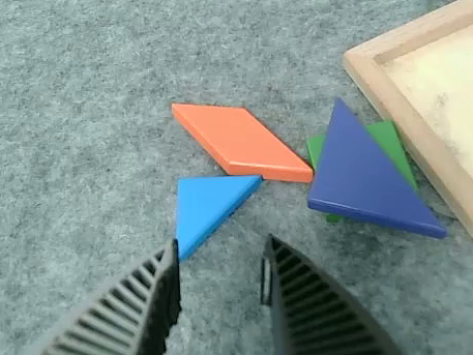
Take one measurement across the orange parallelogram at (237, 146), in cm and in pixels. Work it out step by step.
Actual size ≈ 2.5 cm
Edge pixels: (220, 166), (260, 122)
Size in pixels = sqrt((260 - 220)^2 + (166 - 122)^2) = 59 px
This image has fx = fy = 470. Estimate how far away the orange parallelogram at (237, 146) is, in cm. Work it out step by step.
Depth = focal length * actual size / size in pixels = 470 * 2.5 / 59 = 19.9 cm
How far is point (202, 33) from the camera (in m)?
0.225
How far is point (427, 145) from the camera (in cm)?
17.8
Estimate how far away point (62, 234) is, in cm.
18.2
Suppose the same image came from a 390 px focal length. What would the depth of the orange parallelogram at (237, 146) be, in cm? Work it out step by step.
Depth = focal length * actual size / size in pixels = 390 * 2.5 / 59 = 16.5 cm
